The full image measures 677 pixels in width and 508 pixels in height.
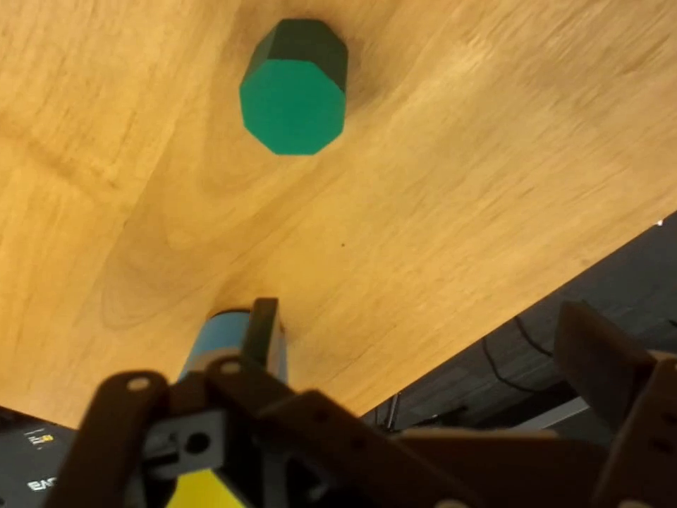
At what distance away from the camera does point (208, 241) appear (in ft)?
0.92

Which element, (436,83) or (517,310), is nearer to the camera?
(436,83)

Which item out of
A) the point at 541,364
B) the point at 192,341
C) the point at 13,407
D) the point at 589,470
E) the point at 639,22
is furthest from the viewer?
the point at 541,364

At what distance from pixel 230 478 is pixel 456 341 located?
0.798ft

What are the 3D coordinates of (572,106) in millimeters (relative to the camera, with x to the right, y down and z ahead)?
(97, -62, 220)

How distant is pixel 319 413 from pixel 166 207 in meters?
0.20

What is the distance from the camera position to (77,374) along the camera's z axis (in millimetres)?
377

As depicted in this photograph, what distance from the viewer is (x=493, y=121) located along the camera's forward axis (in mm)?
225

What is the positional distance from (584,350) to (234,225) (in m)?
0.18

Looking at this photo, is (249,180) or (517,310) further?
(517,310)

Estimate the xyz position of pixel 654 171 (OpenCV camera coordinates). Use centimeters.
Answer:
(14.3, -3.8, 24.0)

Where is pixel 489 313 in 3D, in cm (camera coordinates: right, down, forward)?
(9.0, 3.6, 31.2)

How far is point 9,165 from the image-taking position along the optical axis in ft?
0.82

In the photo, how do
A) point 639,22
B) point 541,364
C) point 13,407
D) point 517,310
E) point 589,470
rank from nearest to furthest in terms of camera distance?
point 589,470
point 639,22
point 517,310
point 13,407
point 541,364

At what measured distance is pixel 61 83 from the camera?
0.22 meters

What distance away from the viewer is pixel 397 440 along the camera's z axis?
3.63 inches

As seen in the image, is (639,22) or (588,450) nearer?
(588,450)

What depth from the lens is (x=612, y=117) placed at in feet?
0.73

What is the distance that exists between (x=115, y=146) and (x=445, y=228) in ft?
0.55

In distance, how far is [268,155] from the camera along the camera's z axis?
0.24m

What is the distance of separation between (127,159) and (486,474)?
217 mm

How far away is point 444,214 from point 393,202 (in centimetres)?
2.7

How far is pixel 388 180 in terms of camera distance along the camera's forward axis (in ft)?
0.81
